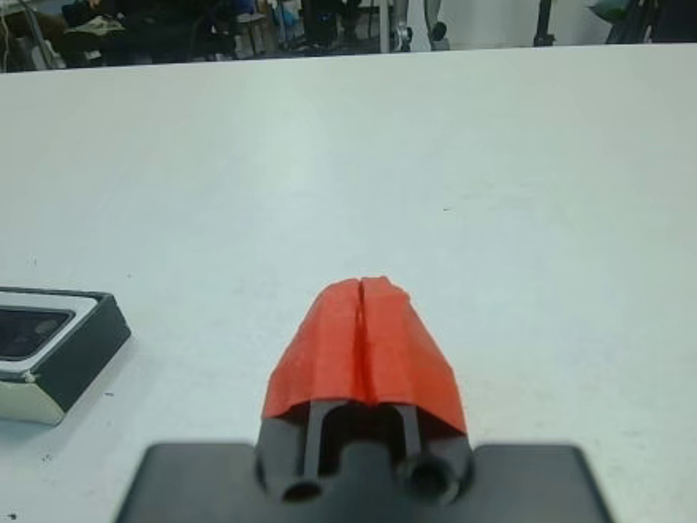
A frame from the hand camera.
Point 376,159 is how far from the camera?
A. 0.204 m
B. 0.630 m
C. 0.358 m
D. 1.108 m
C.

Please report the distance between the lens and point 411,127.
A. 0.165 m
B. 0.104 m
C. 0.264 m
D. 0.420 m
D.

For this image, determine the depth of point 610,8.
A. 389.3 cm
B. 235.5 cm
B.

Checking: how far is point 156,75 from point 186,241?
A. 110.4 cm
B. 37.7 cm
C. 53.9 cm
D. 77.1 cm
C.

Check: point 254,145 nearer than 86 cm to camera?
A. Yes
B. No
A.

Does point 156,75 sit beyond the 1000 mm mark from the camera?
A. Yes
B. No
B.

